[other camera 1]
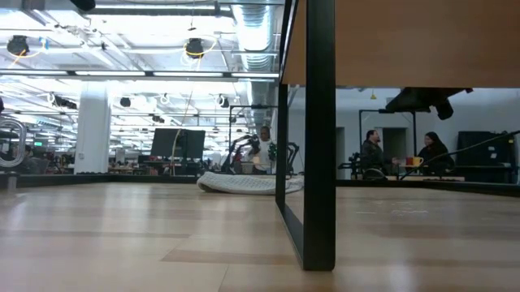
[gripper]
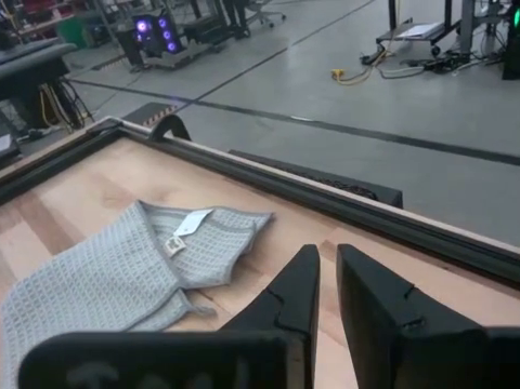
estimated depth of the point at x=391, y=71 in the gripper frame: 2.8 metres
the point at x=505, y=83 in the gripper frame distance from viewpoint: 2.2 metres
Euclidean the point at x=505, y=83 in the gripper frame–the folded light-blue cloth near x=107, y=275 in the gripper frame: 2.6 metres
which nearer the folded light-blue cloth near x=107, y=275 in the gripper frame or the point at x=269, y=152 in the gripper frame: the folded light-blue cloth near x=107, y=275 in the gripper frame
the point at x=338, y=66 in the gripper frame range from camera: 3.2 metres
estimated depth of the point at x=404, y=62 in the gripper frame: 2.9 metres
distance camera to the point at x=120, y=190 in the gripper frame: 0.6 metres
